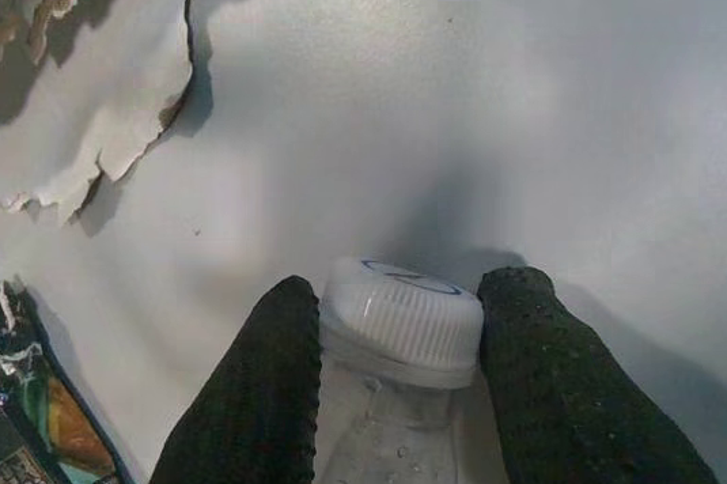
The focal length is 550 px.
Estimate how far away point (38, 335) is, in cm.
16.2
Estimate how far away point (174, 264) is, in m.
0.137
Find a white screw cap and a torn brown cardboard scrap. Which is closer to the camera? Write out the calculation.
White screw cap: at (415, 320), depth ≈ 9.1 cm
Torn brown cardboard scrap: at (65, 120), depth ≈ 14.6 cm
Depths: 9.1 < 14.6
Closer: white screw cap
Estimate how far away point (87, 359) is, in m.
0.156
